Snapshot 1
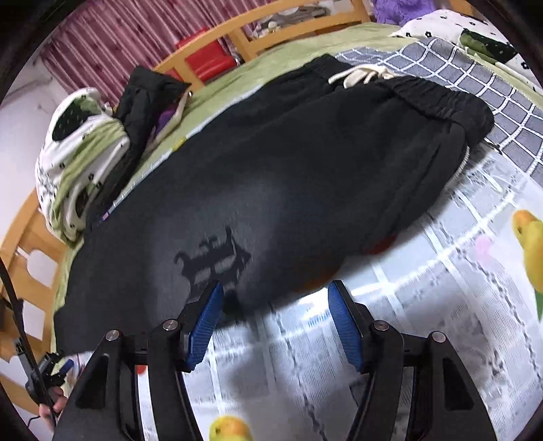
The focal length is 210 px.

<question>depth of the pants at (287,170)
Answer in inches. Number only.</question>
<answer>6.3</answer>
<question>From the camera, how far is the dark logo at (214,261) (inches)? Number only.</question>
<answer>6.0</answer>
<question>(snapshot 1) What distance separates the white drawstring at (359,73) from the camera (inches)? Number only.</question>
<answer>7.3</answer>
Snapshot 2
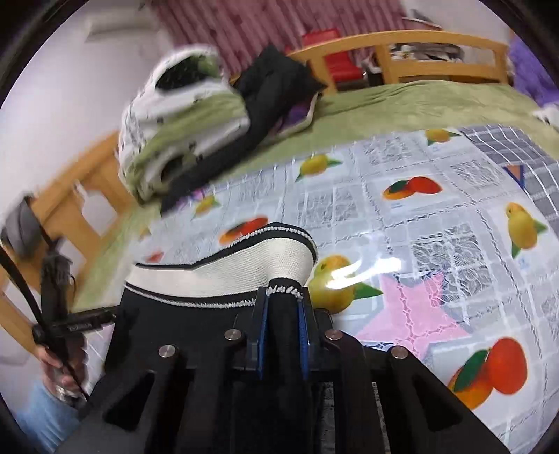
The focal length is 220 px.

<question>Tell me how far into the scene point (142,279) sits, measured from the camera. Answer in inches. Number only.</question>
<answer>9.0</answer>
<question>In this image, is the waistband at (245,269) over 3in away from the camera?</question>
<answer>yes</answer>
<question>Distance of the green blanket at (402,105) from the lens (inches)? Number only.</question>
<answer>18.5</answer>
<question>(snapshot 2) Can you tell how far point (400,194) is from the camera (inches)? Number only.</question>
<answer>9.5</answer>
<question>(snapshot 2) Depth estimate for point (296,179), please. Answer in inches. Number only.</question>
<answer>14.2</answer>
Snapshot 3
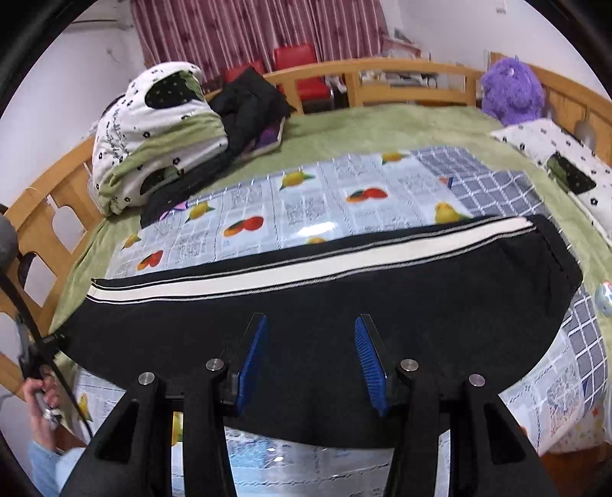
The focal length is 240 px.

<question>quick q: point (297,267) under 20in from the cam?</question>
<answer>yes</answer>
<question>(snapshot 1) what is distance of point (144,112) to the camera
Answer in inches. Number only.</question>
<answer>19.0</answer>
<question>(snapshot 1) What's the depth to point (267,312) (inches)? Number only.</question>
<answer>5.1</answer>
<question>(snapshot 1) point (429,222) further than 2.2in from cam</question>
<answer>yes</answer>
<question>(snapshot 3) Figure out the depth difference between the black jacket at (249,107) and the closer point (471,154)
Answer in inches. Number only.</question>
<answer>4.9</answer>
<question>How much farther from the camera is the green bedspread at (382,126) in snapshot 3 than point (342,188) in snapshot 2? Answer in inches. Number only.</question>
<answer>16.8</answer>
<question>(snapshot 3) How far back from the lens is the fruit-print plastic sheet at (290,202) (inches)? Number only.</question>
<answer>18.7</answer>
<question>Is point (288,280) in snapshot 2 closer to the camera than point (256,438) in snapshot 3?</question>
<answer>yes</answer>
